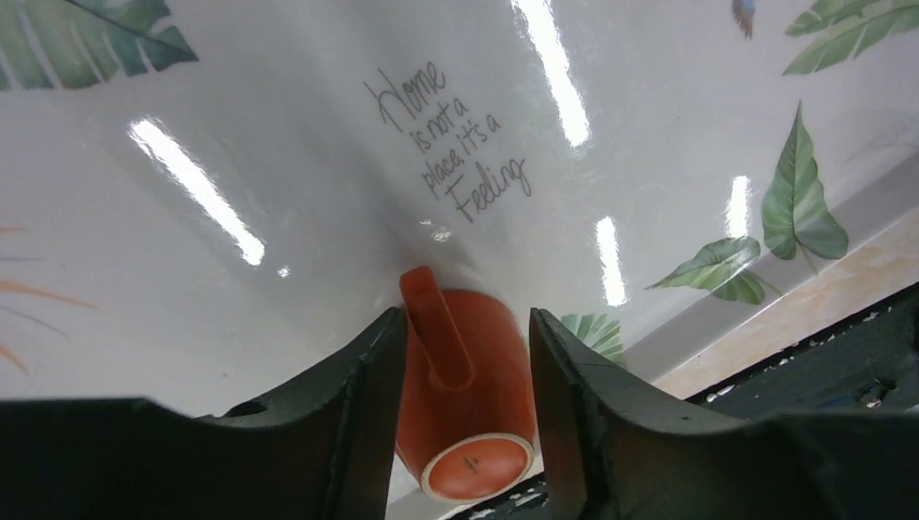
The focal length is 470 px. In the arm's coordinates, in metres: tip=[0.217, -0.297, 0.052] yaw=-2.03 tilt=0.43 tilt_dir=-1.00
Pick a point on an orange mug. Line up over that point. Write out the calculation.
Orange mug: pixel (467, 411)
Going straight down, the gripper lands at: (448, 273)
Gap right in the image ≈ -0.004 m
Gap up in the image ≈ -0.019 m
Image right, in the arm's axes = (cos(yaw), sin(yaw)) = (cos(-2.03), sin(-2.03)) = (-0.443, -0.896)
Image up, in the arm's axes = (-sin(yaw), cos(yaw)) = (0.896, -0.443)
Move = gap right * image right + gap up * image up = -0.004 * (-0.443, -0.896) + (-0.019) * (0.896, -0.443) = (-0.015, 0.012) m
Target = tip + move = (0.217, -0.297) + (-0.015, 0.012) = (0.202, -0.285) m
Distance to move = sqrt((-0.015)^2 + 0.012^2) = 0.019 m
Already lined up (within 0.02 m)? 0.019 < 0.02, so yes
